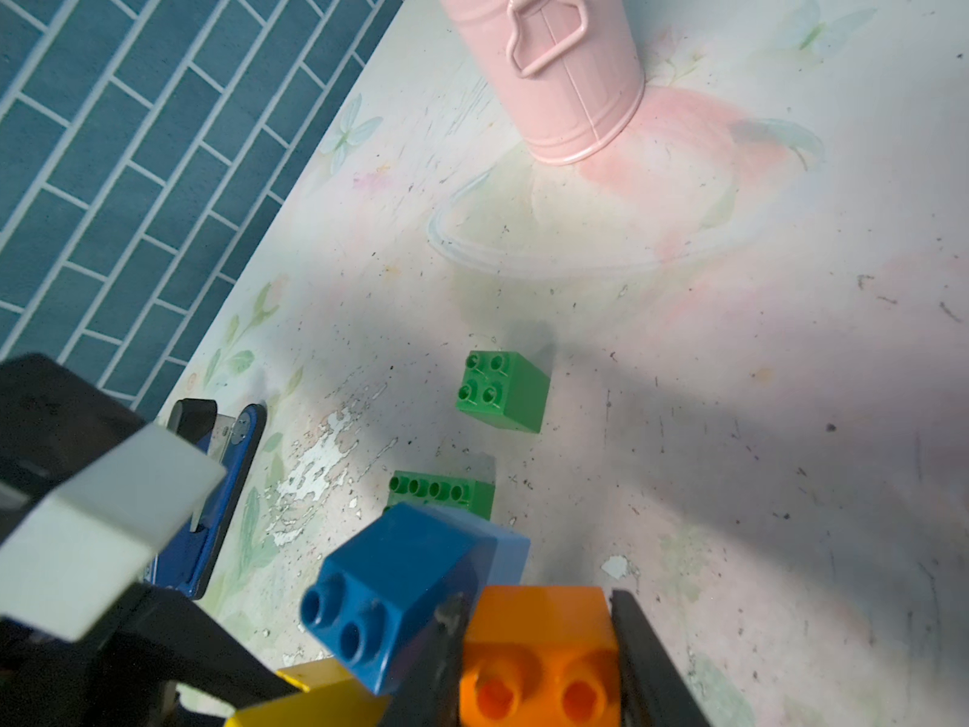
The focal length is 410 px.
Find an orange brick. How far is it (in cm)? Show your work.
Pixel: (540, 653)
Edges: (463, 656), (618, 656)
Size in pixels = 618 - 463 = 155 px
Real size ≈ 2.8 cm
Depth = focal length × real size / size in pixels = 410 × 2.8 / 155 = 7.4 cm
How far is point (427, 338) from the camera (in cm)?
31.5
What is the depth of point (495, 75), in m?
0.245
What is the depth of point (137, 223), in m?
0.512
